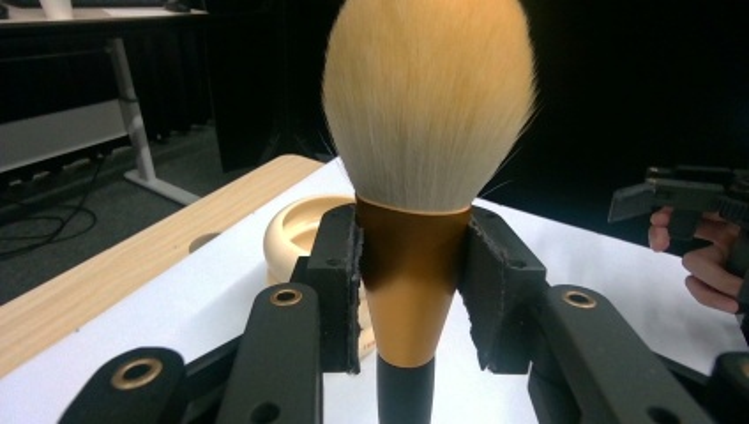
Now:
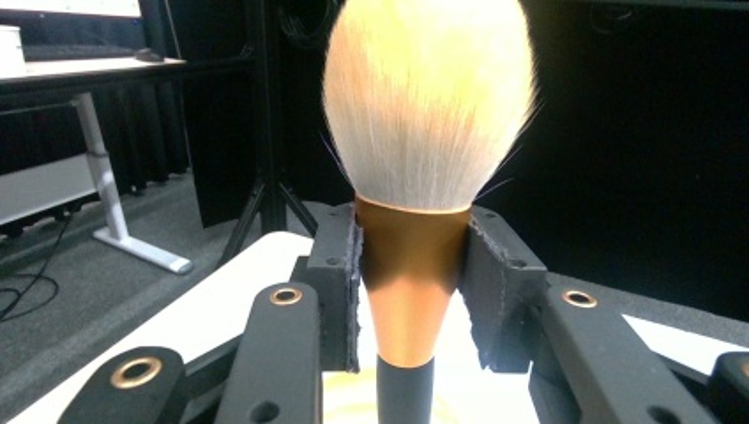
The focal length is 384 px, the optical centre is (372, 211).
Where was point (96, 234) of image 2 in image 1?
[126, 175]
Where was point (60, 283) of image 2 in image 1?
[98, 215]
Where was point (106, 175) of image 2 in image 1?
[137, 119]
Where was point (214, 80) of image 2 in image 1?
[236, 32]
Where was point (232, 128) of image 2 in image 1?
[251, 79]
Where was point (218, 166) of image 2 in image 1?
[237, 116]
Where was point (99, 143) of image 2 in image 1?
[130, 89]
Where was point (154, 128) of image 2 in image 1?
[178, 78]
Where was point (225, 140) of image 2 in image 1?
[244, 90]
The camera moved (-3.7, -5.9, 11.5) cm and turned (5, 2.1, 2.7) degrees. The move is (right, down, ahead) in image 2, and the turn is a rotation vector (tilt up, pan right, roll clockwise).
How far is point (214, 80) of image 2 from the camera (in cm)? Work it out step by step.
In image 1: (236, 32)
Lens distortion: small
Corrected for the turn = (236, 32) rotated by (-5, -2.1, -2.7) degrees = (218, 76)
Disparity in x = 218 − 214 = 4 px, too small to triangulate
Depth ≈ 134.8 cm
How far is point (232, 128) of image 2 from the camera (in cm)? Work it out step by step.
In image 1: (251, 79)
Lens distortion: small
Corrected for the turn = (251, 79) rotated by (-5, -2.1, -2.7) degrees = (233, 120)
Disparity in y = 120 − 128 = -8 px, too small to triangulate
Depth ≈ 145.3 cm
